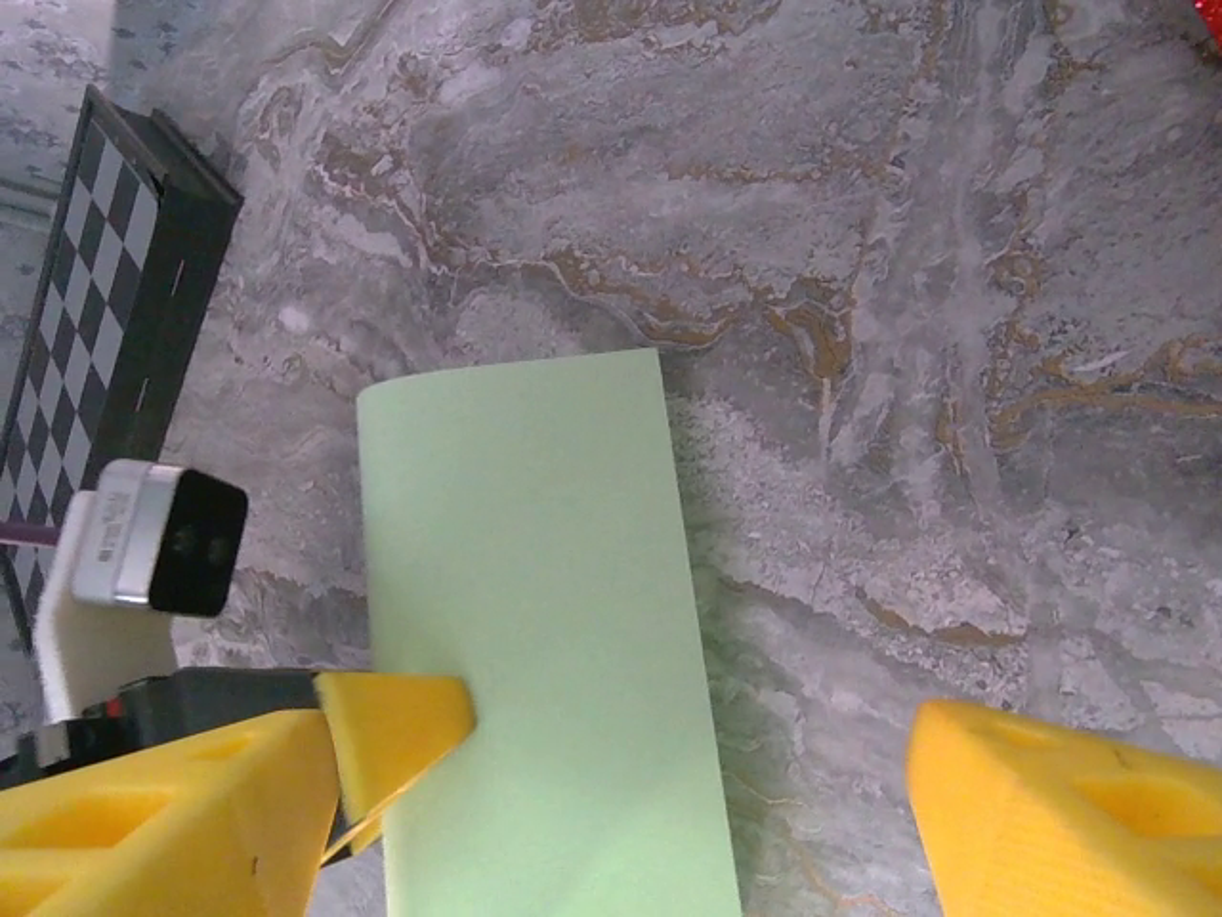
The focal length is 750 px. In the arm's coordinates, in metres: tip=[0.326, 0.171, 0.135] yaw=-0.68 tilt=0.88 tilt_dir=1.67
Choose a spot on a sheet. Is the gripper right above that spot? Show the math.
Sheet: at (545, 633)
Going straight down, the gripper lands at: (931, 650)
Offset right in the picture: about -0.086 m
Offset up in the picture: about 0.004 m
Picture right, in the arm's axes = (cos(yaw), sin(yaw)) = (cos(-0.68), sin(-0.68)) = (0.778, -0.629)
Picture up, in the arm's axes = (-sin(yaw), cos(yaw)) = (0.629, 0.778)
Move = offset right * picture right + offset up * picture up = -0.086 * (0.778, -0.629) + 0.004 * (0.629, 0.778) = (-0.064, 0.057) m
New position = tip + move = (0.326, 0.171) + (-0.064, 0.057) = (0.262, 0.228) m
Length of the move = sqrt((-0.064)^2 + 0.057^2) = 0.086 m
Lined up (within 0.02 m)? 0.086 >= 0.02, so no
